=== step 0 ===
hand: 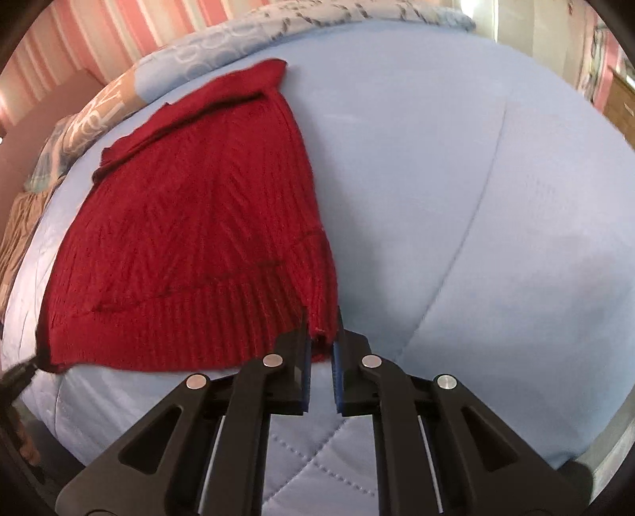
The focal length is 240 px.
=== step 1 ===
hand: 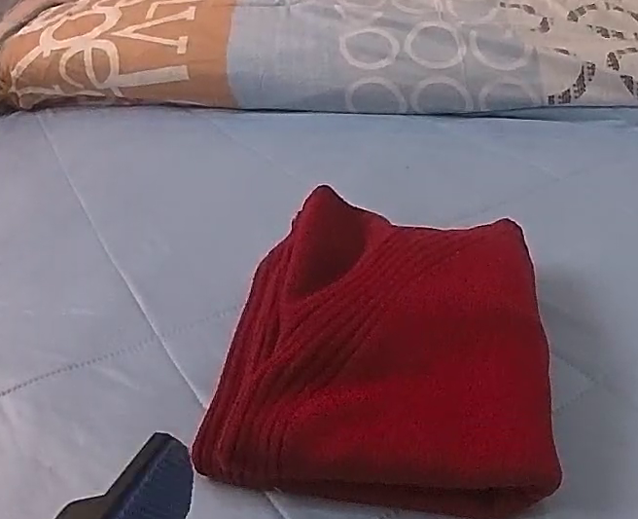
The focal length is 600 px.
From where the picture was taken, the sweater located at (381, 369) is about 14.7 inches away.
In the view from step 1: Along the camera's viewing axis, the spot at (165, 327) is 19.8 inches out.
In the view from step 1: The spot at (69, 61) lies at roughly 40.2 inches from the camera.
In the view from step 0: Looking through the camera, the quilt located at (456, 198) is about 5.8 inches away.
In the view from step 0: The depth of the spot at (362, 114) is 8.9 inches.
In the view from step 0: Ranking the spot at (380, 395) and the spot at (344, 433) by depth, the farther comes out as the spot at (344, 433).
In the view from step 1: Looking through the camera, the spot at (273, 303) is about 16.7 inches away.
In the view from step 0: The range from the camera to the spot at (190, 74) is 21.9 inches.
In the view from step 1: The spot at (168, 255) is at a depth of 24.0 inches.
